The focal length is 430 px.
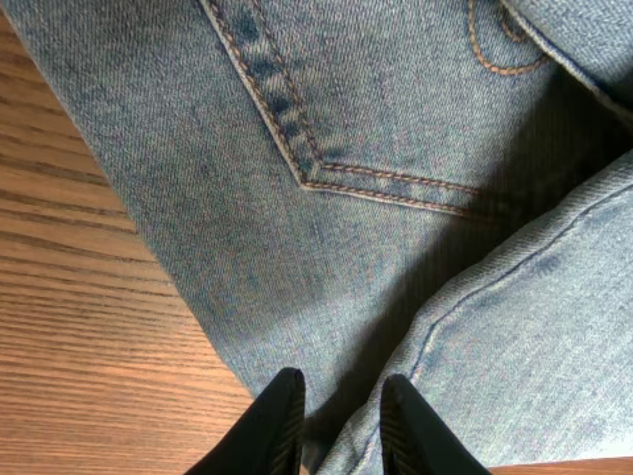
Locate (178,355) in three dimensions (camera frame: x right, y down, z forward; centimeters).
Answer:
(-4.7, 4.1, 15.0)

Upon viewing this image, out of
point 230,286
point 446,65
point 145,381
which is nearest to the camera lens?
point 446,65

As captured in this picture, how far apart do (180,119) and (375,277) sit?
71 millimetres

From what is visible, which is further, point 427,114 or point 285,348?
point 285,348

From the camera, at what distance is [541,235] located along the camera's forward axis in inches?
5.01

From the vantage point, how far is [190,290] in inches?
5.22

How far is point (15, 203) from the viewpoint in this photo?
114 millimetres

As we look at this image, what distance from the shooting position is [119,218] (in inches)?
4.68

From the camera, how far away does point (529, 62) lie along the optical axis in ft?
0.334

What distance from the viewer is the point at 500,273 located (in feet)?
0.443

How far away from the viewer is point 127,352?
0.147 m

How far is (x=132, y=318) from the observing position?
139mm

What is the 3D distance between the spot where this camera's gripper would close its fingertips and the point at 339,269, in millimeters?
42

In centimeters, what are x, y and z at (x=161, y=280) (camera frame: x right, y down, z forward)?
(-4.6, 1.3, 13.2)

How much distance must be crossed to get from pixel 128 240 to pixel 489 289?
0.112 metres

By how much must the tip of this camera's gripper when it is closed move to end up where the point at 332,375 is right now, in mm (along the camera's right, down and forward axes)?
(0, 15, 59)

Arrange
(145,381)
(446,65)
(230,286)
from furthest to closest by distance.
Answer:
(145,381), (230,286), (446,65)

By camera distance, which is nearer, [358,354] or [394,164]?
[394,164]

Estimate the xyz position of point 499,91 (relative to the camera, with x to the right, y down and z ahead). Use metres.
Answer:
(0.046, -0.037, 0.105)

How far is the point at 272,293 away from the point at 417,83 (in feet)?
0.240

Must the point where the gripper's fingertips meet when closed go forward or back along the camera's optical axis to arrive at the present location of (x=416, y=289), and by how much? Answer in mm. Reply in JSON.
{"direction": "forward", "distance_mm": 42}

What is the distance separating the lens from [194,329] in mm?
144

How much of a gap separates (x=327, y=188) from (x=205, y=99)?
0.037m

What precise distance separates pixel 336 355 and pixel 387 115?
8.4cm

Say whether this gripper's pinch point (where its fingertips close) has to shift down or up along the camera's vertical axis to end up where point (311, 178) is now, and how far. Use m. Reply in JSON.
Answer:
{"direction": "up", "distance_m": 0.049}

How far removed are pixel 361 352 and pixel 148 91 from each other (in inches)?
4.09
